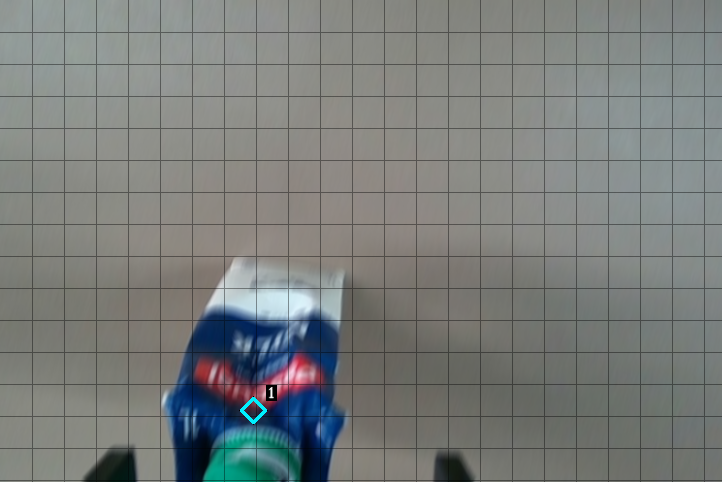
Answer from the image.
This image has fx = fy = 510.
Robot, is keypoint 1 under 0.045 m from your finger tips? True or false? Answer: True
